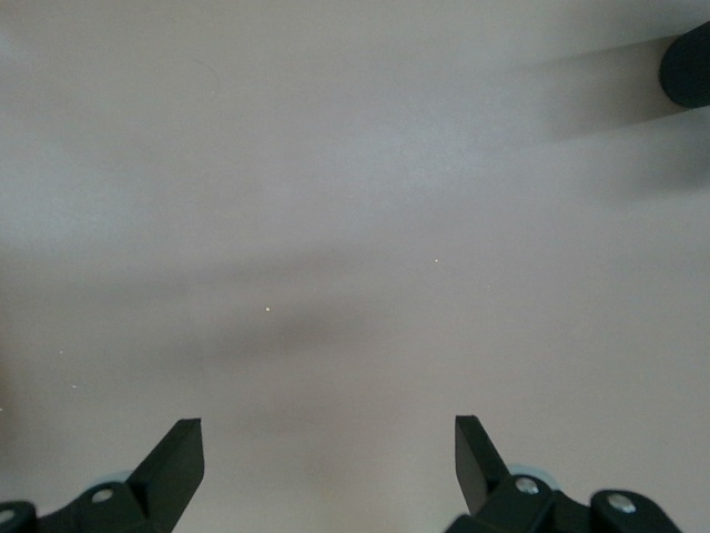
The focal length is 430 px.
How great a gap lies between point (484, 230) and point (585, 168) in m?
0.156

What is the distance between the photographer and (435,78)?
553 mm

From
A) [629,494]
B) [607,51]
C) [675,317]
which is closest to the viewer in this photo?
[629,494]

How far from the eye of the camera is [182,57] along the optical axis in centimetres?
55.1

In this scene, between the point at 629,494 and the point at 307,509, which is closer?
the point at 629,494

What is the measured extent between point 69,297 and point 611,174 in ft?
2.526

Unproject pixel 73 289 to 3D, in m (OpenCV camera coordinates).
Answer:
(-0.403, 0.030, 0.604)

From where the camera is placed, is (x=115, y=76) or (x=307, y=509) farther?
(x=307, y=509)

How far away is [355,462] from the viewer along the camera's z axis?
64.4 centimetres

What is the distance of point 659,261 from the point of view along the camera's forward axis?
1.930ft

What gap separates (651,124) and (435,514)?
2.088 feet

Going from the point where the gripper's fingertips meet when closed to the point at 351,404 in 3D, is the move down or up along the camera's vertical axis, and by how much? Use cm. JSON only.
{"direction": "down", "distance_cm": 14.0}

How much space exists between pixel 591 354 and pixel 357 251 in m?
0.367

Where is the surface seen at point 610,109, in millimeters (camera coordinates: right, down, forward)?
(331, -208, 557)

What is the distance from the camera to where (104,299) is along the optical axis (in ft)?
1.989

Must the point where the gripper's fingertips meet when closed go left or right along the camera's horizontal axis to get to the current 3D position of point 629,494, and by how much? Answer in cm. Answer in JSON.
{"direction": "right", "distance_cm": 7.5}

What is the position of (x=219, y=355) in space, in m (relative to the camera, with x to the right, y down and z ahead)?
(-0.200, 0.126, 0.618)

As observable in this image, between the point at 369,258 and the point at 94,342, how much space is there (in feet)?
1.367

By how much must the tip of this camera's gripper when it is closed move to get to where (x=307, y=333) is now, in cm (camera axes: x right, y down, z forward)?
(-6.0, 3.3, 44.7)

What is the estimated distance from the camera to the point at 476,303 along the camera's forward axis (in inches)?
23.67

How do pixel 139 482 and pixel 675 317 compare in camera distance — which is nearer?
pixel 139 482

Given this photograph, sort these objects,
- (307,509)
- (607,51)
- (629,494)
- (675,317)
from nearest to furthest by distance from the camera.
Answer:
(629,494), (607,51), (675,317), (307,509)

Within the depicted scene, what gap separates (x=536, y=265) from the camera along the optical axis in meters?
0.592

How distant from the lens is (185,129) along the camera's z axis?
0.566 m

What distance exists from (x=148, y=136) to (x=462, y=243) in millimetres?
446

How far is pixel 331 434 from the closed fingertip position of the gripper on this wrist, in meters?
0.510

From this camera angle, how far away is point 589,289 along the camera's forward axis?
596mm
